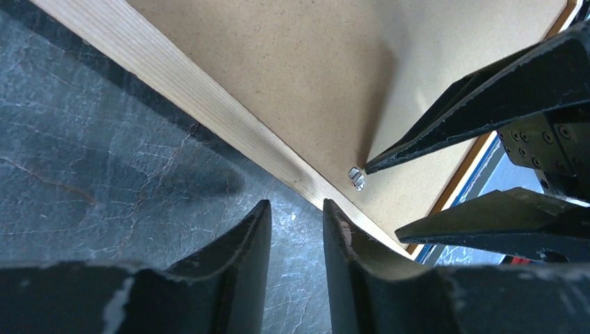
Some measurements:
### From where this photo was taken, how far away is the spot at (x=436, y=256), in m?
0.366 metres.

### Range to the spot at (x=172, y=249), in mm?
139 millimetres.

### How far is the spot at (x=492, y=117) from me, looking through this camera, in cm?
12.1 centimetres.

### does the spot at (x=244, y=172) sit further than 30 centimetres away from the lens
No.

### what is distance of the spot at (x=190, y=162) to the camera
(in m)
0.129 metres.

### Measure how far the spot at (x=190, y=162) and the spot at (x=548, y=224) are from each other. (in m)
0.154 metres.

